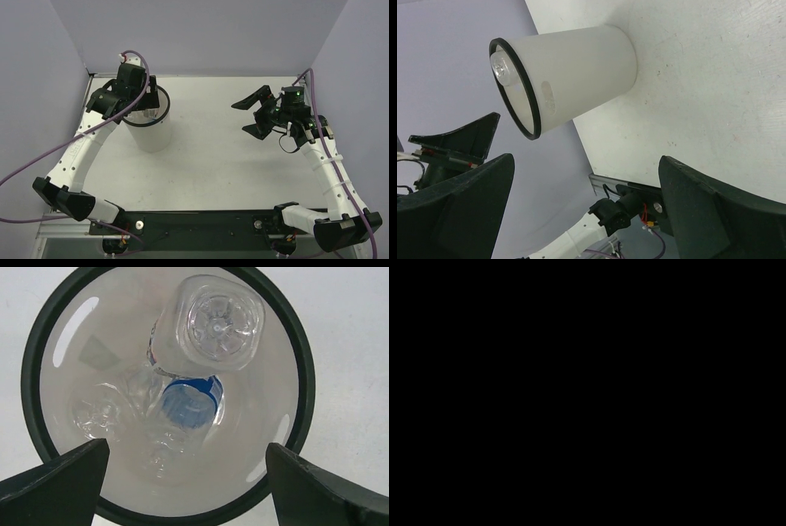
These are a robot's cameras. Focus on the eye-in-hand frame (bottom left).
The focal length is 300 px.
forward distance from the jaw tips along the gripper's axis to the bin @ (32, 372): 0.060 m
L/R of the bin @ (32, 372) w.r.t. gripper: left
